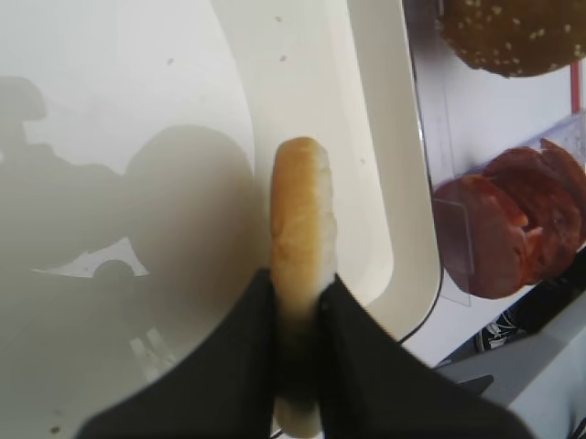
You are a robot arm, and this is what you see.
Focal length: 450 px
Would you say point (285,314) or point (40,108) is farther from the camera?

Point (40,108).

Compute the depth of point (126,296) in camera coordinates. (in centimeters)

16.7 cm.

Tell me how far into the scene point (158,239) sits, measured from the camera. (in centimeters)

17.0 cm.

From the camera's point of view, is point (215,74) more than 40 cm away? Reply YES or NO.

NO.

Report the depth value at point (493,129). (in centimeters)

27.3 cm.

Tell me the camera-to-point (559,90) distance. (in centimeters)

30.5 cm.

